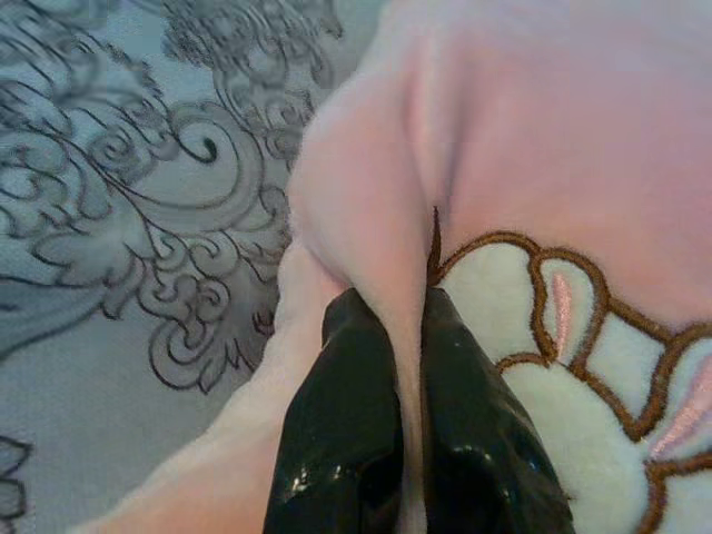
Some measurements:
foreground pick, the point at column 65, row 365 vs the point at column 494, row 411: The point at column 494, row 411.
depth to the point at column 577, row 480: 80 millimetres.
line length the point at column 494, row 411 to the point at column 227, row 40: 255 millimetres.
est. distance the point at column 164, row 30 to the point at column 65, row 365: 167 millimetres.
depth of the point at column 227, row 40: 250 millimetres.
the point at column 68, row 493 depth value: 142 millimetres.
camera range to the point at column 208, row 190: 210 millimetres.
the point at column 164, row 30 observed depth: 222 millimetres.
